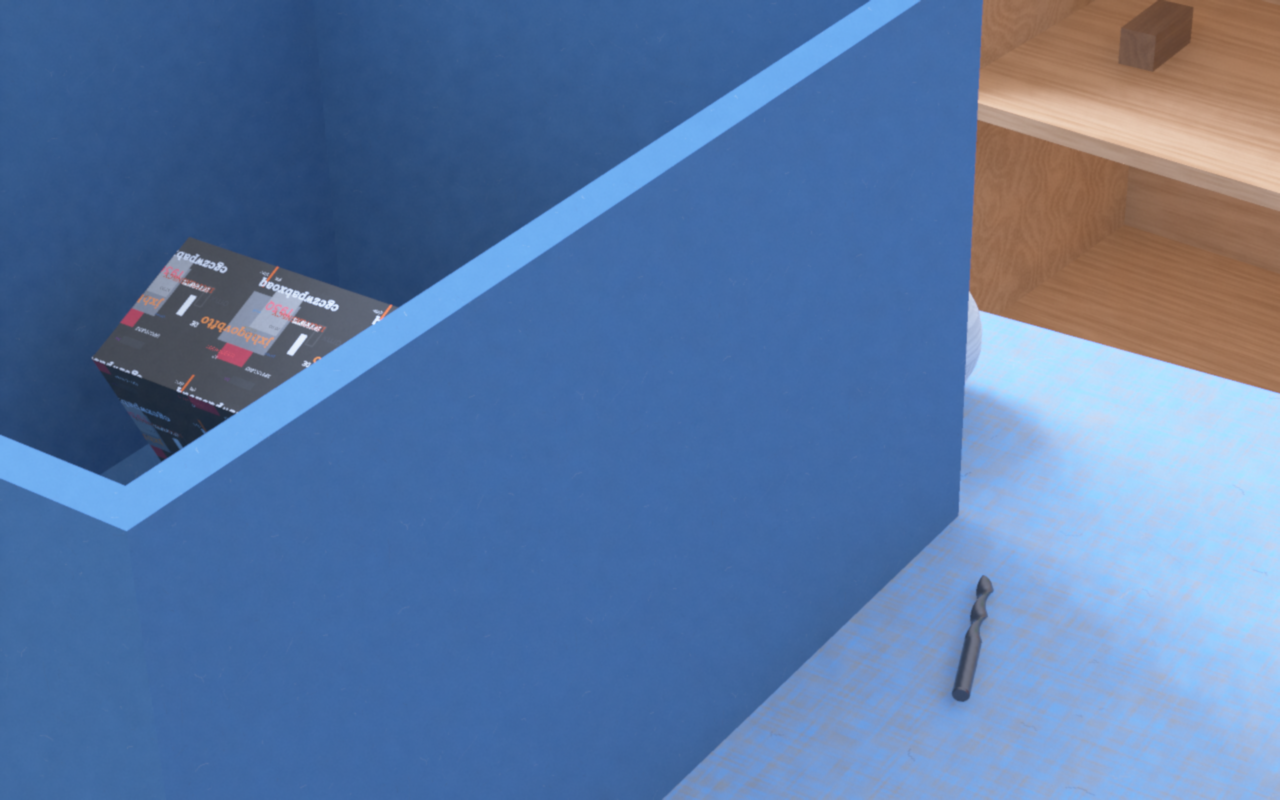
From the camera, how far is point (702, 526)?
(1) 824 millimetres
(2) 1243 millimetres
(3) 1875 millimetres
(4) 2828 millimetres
(1)
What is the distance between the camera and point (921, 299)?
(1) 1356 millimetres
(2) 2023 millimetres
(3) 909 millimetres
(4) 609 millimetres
(3)
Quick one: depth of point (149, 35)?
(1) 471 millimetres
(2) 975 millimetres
(2)
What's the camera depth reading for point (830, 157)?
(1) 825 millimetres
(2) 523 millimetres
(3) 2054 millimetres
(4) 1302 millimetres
(1)
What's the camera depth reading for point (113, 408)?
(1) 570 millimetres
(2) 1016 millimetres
(2)
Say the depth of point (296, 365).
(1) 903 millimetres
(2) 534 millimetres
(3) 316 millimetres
(1)
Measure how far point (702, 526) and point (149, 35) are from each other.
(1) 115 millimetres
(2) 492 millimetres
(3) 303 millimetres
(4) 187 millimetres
(3)
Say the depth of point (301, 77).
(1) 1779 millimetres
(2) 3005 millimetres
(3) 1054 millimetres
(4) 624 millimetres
(3)
